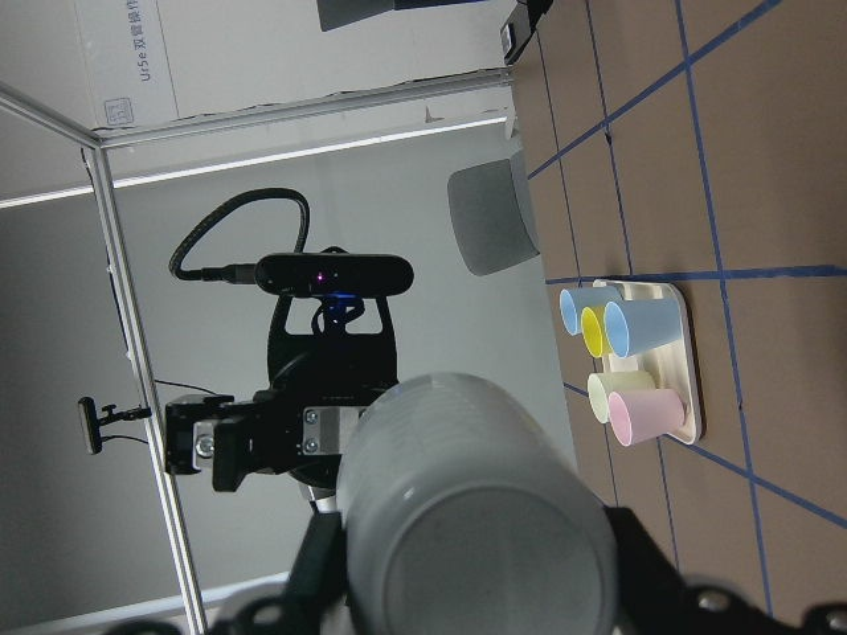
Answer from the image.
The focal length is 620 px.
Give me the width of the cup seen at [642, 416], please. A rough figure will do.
roughly 7 centimetres
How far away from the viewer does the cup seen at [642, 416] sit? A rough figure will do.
The camera is 83 centimetres from the cup seen at [642, 416].
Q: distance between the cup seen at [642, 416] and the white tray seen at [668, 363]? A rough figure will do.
Around 9 centimetres, point to point.
